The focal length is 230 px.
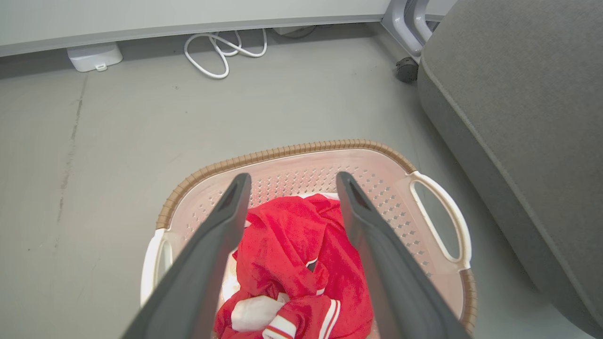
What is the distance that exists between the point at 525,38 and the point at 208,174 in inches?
17.18

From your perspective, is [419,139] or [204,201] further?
[419,139]

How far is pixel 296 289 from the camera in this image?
23.3cm

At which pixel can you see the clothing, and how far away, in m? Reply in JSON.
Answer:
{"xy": [291, 250], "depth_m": 0.258}

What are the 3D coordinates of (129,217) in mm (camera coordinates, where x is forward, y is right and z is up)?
(348, -266, -85)

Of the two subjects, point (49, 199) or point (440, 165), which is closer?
point (49, 199)

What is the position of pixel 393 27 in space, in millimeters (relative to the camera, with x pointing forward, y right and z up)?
(609, 246, 363)

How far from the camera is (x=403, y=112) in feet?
1.821

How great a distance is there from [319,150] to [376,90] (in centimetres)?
37.8

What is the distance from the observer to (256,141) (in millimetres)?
450

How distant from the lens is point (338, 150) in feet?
0.957

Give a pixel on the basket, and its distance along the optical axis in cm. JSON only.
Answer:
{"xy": [283, 152], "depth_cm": 26.5}

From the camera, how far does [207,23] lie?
0.473 m

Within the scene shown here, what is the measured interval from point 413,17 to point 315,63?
307 mm

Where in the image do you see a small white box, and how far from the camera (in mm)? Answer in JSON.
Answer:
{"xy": [93, 56], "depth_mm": 454}

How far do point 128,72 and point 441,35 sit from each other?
2.075 feet

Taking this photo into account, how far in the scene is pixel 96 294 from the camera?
295mm

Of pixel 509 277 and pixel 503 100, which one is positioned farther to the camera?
pixel 509 277

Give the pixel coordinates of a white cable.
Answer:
[217, 49]

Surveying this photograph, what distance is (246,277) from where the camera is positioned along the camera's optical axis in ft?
0.854

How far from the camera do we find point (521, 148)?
0.316m
